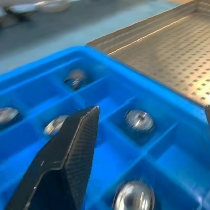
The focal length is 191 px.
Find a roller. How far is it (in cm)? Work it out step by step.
Pixel: (139, 120)
Opposite edges: (125, 121), (153, 121)
Size in the image = 153 - 125 = 28 px
True size: about 3.1 cm
Depth = focal length * true size / size in the image = 191 * 3.1 / 28 = 21.1 cm
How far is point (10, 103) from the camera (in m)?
0.229
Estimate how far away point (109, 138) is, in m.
0.201
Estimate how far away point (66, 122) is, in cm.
8.0
